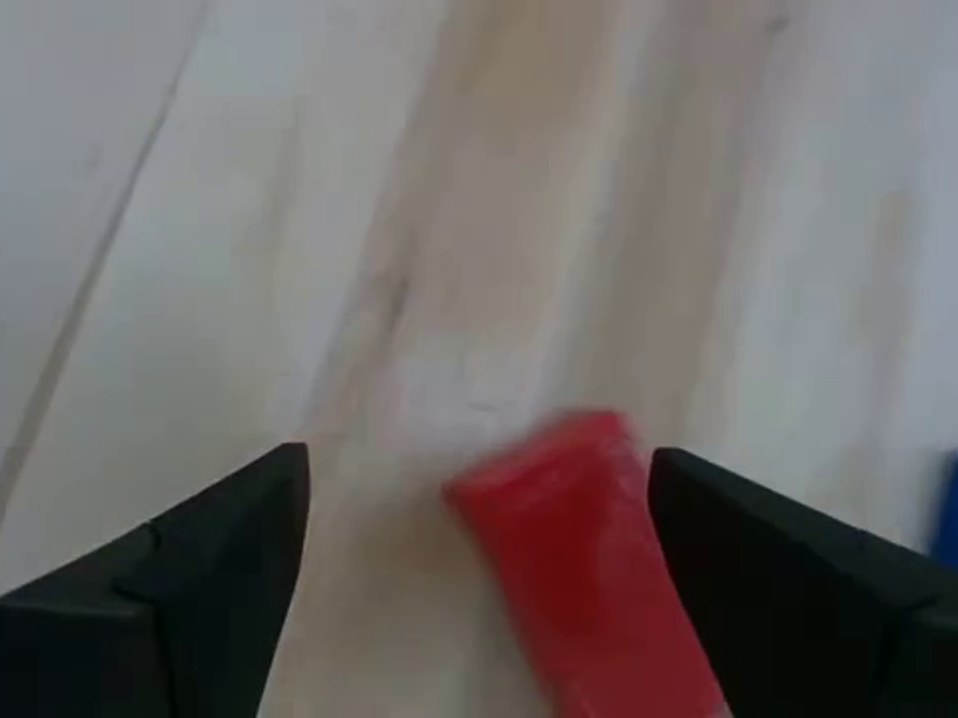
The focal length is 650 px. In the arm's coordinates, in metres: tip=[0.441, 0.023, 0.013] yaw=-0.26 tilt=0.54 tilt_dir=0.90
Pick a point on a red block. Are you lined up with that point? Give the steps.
Red block: pixel (551, 501)
Spot straight below the gripper: (447, 468)
Gap right in the picture ≈ 0.019 m
Gap up in the picture ≈ -0.006 m
Picture right, in the arm's axes = (cos(yaw), sin(yaw)) = (cos(-0.26), sin(-0.26)) = (0.966, -0.257)
Picture up, in the arm's axes = (-sin(yaw), cos(yaw)) = (0.257, 0.966)
Move = gap right × picture right + gap up × picture up = 0.019 × (0.966, -0.257) + (-0.006) × (0.257, 0.966) = (0.017, -0.011) m
New position = tip + move = (0.441, 0.023) + (0.017, -0.011) = (0.458, 0.012) m
Length of the move = √(0.017² + (-0.011)²) = 0.02025 m
Lined up (within 0.02 m)? 0.02025 ≥ 0.02, so no
